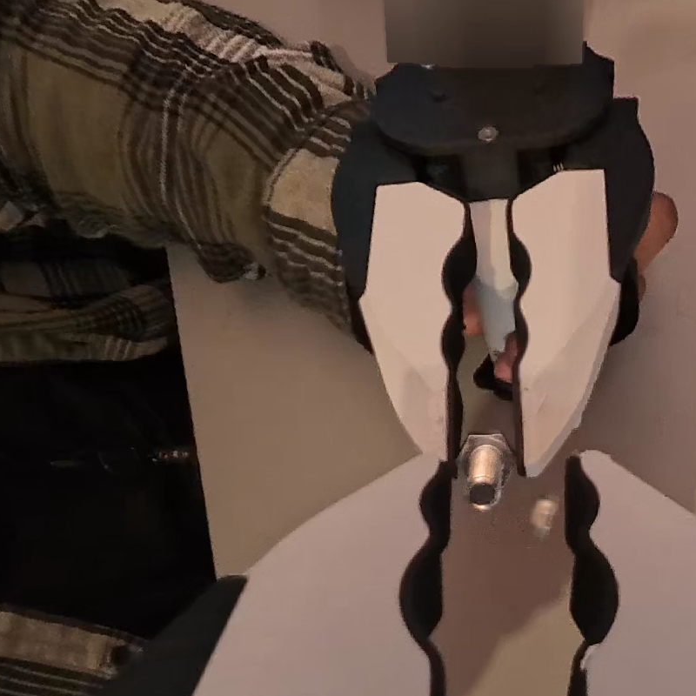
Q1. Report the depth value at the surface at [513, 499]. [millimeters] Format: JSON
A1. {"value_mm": 349}

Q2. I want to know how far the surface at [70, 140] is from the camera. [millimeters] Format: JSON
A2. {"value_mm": 381}

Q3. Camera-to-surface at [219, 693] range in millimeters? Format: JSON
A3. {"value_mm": 75}

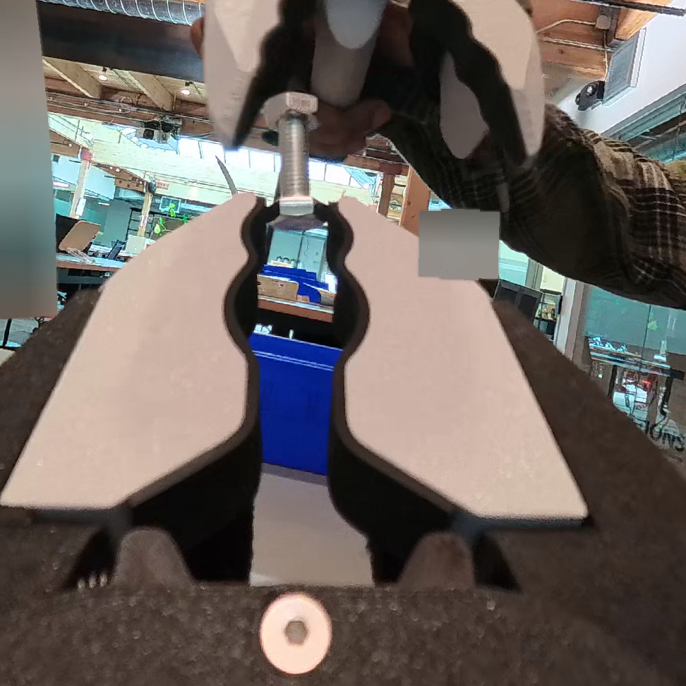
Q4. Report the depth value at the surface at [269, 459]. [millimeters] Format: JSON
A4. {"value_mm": 579}

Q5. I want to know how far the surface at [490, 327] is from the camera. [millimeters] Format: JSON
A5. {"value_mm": 92}

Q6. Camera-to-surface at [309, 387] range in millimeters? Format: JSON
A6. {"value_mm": 558}

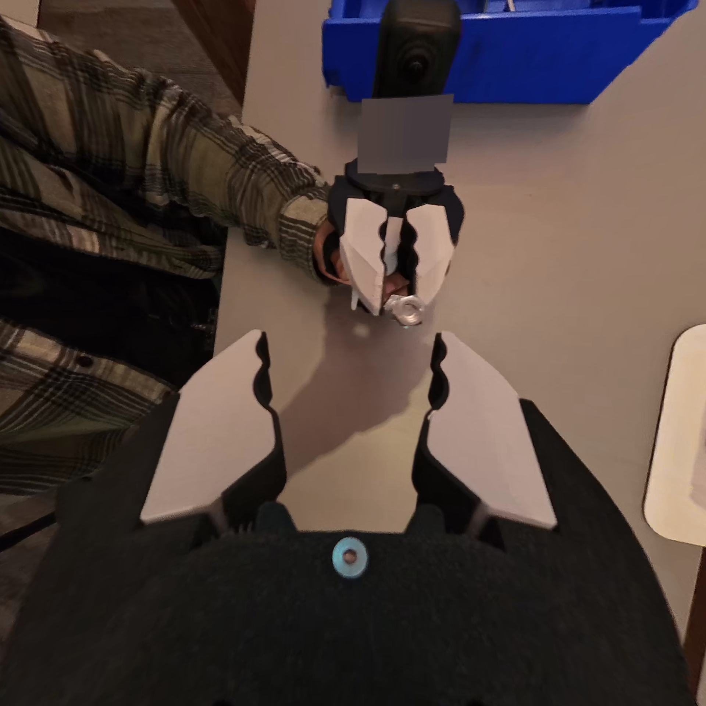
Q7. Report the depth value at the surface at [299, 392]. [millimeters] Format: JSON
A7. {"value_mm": 374}

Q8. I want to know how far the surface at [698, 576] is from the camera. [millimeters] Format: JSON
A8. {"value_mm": 310}

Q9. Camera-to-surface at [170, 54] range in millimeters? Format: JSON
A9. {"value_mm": 1185}

